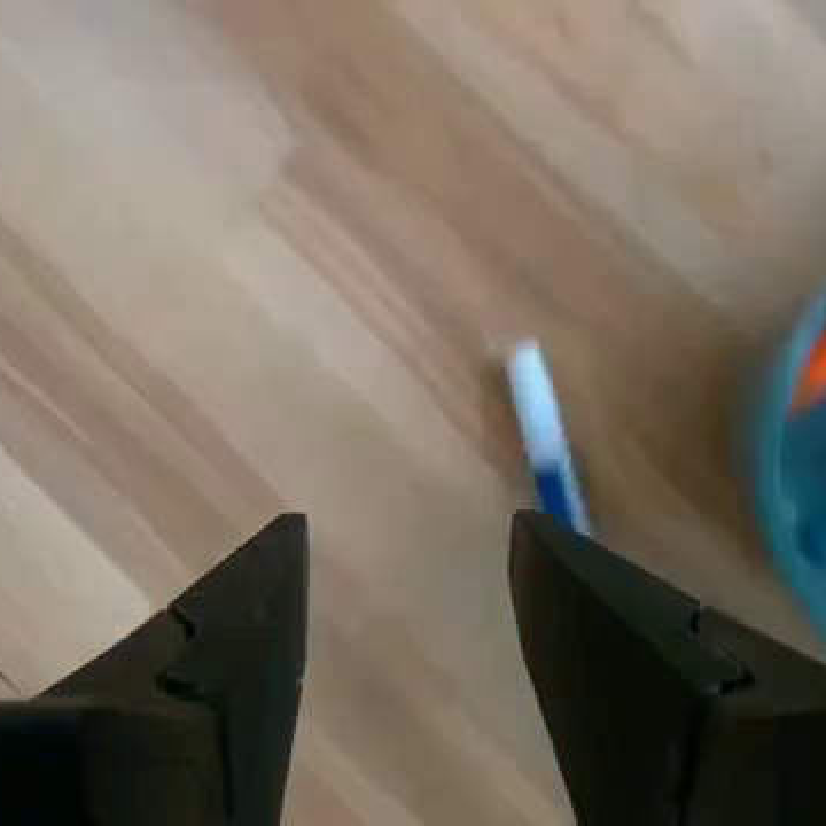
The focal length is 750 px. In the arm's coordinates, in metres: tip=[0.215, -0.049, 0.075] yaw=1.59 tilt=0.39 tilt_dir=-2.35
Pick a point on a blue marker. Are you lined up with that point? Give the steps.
Blue marker: at (542, 464)
Going straight down, the gripper lands at: (482, 457)
Gap right in the image ≈ 0.016 m
Gap up in the image ≈ 0.000 m
Image right, in the arm's axes = (cos(yaw), sin(yaw)) = (cos(1.59), sin(1.59)) = (-0.019, 1.000)
Image up, in the arm's axes = (-sin(yaw), cos(yaw)) = (-1.000, -0.019)
Move = gap right * image right + gap up * image up = 0.016 * (-0.019, 1.000) + 0.000 * (-1.000, -0.019) = (0.000, 0.016) m
New position = tip + move = (0.215, -0.049) + (0.000, 0.016) = (0.215, -0.033) m
Distance to move = sqrt(0.000^2 + 0.016^2) = 0.016 m
Lined up (within 0.02 m)? 0.016 < 0.02, so yes
